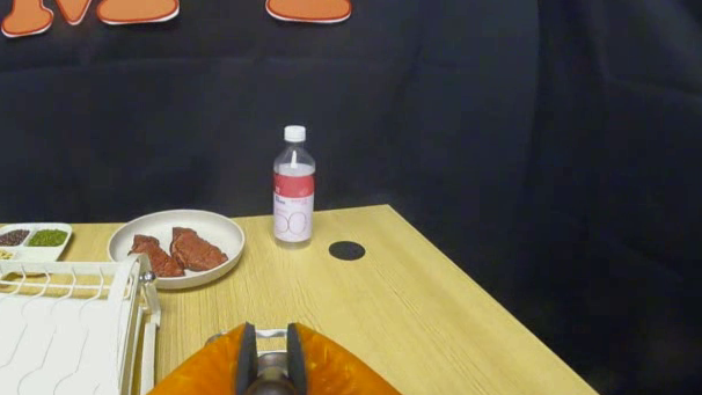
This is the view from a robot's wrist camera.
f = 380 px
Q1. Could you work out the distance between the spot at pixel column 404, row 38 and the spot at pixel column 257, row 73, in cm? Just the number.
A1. 29.0

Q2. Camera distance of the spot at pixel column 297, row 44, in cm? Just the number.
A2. 59.7

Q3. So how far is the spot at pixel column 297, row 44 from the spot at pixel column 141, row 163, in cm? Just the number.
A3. 36.6

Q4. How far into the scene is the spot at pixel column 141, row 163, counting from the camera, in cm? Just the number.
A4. 59.1

